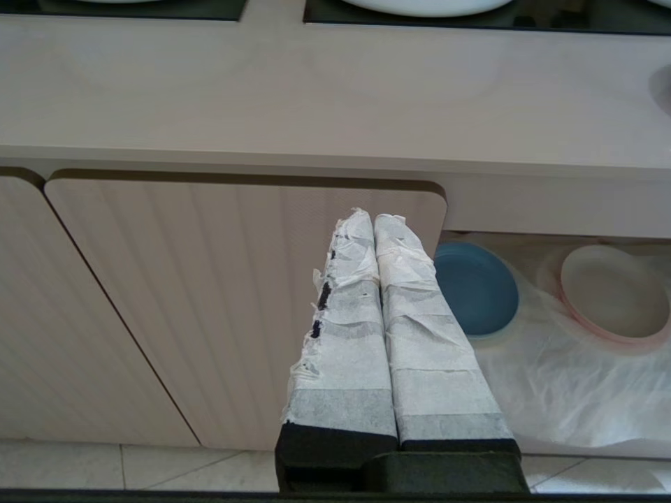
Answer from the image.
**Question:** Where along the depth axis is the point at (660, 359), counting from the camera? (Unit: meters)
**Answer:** 0.764

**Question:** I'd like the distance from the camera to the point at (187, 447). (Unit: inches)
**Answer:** 43.3

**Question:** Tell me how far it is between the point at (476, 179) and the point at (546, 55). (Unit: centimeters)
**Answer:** 23.6

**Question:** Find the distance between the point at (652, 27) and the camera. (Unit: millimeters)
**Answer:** 603

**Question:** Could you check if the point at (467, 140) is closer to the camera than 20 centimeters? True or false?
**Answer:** false

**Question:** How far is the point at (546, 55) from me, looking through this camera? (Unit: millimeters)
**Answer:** 549

